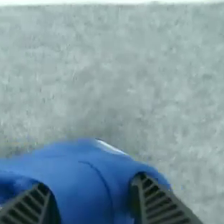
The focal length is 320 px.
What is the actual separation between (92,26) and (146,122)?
0.367 feet

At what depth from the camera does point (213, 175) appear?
0.26 m

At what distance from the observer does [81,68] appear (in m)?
0.29

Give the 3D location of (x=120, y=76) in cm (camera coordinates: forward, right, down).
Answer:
(29.5, 0.8, -3.2)

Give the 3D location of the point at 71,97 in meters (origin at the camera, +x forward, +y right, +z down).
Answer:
(0.274, -0.035, -0.013)

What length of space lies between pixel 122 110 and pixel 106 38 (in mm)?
81

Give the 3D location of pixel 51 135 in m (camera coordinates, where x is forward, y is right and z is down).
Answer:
(0.252, -0.048, 0.019)

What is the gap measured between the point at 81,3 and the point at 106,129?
143 millimetres

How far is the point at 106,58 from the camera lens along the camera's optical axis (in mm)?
302

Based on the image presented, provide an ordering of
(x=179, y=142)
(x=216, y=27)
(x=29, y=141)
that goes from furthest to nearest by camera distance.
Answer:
(x=216, y=27) → (x=179, y=142) → (x=29, y=141)

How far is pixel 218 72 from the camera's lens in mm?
319

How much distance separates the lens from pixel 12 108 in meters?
0.26

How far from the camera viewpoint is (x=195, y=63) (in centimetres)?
32.0

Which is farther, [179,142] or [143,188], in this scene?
[179,142]

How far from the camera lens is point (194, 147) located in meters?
0.27

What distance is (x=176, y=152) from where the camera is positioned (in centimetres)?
26.7

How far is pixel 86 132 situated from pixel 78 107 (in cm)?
2.4

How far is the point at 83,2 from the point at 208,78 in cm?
14.4

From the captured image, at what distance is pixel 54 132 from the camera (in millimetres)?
253

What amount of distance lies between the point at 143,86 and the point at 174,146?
62 mm

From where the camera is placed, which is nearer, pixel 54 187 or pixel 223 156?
pixel 54 187

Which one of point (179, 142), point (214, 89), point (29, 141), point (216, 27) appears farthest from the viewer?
point (216, 27)

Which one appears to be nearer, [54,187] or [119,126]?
[54,187]
